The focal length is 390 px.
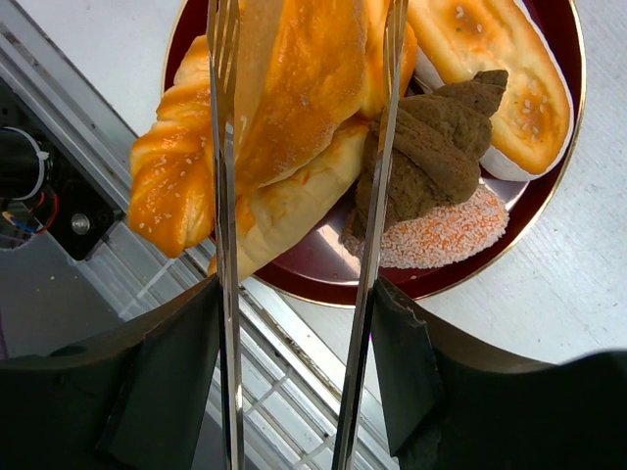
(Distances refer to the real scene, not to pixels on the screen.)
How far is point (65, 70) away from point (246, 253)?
0.878ft

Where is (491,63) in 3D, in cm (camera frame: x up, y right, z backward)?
(10.9, 10.9, -23.3)

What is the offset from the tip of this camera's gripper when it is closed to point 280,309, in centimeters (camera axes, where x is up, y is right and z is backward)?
(-4.6, -2.4, -19.5)

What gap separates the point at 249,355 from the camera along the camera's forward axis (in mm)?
356

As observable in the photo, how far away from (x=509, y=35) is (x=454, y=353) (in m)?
0.232

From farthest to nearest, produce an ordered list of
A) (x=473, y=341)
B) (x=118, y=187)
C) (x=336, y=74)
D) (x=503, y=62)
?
1. (x=118, y=187)
2. (x=503, y=62)
3. (x=336, y=74)
4. (x=473, y=341)

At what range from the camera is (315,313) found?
0.332 metres

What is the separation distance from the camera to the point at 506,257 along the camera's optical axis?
294mm

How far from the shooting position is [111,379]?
0.215ft

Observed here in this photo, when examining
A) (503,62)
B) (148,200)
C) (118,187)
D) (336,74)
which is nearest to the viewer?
(336,74)

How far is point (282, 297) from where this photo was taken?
0.343m

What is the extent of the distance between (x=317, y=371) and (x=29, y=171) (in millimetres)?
311

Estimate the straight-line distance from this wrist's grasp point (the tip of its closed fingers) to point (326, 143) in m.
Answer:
0.089

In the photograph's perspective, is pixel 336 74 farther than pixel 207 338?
Yes

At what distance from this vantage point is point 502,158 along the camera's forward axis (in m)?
0.246

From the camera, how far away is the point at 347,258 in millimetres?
314

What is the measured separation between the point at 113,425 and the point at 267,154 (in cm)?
14.5

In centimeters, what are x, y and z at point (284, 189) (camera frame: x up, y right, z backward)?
(3.2, -1.8, -23.7)

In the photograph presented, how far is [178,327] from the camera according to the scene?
3.86 inches

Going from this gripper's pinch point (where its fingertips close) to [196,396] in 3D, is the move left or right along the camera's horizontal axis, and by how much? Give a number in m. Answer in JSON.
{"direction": "left", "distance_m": 0.028}

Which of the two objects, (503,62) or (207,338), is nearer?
(207,338)

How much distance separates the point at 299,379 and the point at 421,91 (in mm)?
261

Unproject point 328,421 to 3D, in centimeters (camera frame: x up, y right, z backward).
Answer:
(-16.6, 1.4, -35.0)

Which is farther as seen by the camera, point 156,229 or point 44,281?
point 44,281

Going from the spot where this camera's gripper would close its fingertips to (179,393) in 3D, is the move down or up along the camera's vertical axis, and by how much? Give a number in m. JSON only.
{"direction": "down", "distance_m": 0.023}

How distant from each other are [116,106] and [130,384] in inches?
13.34

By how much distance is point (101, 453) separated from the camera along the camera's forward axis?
6.8 cm
